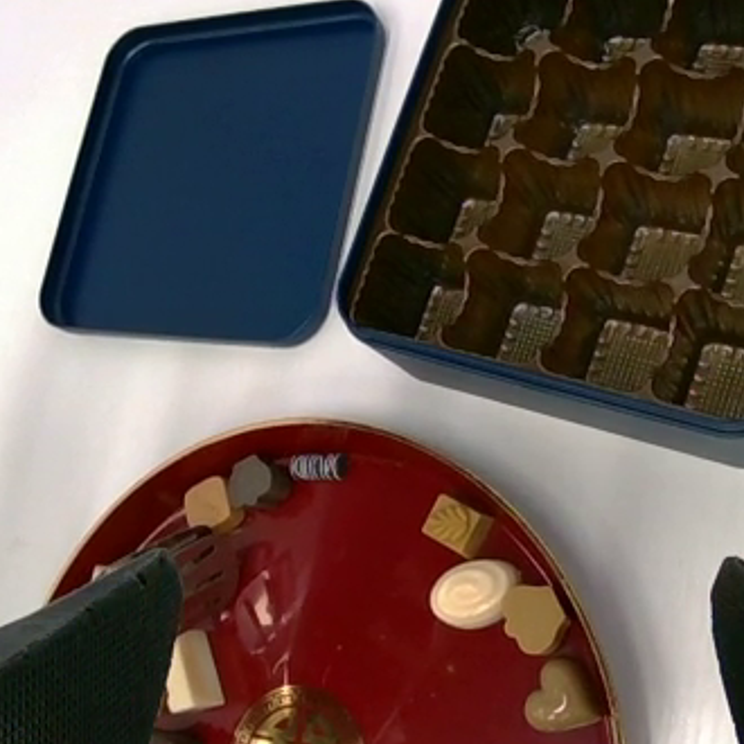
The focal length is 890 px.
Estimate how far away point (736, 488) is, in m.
0.339
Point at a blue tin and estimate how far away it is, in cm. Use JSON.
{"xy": [618, 222], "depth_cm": 35.0}
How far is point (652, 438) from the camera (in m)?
0.335
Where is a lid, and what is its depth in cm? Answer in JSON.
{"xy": [208, 206], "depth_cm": 47.6}
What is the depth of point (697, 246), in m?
0.345
